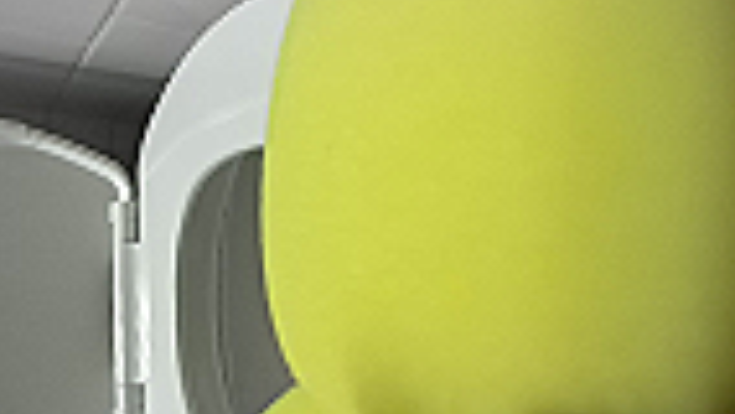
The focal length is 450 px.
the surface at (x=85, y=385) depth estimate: 409 mm.
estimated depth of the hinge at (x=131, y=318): 417 mm.
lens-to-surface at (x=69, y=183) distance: 434 mm.
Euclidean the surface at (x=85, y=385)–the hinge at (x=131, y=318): 72 mm.
